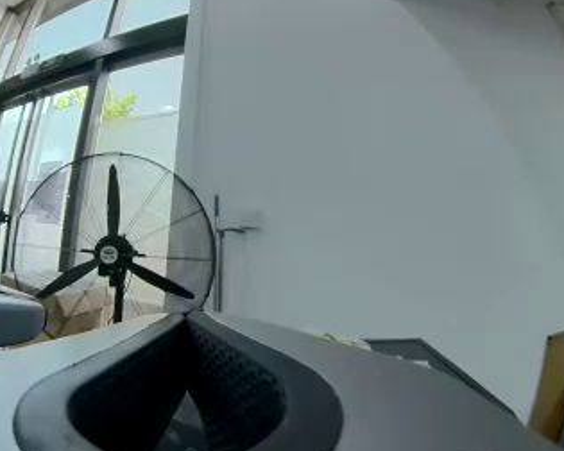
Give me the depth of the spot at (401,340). approx. 80.2 cm
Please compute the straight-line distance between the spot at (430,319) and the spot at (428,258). approx. 22.6 cm
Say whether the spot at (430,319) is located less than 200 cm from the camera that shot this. yes
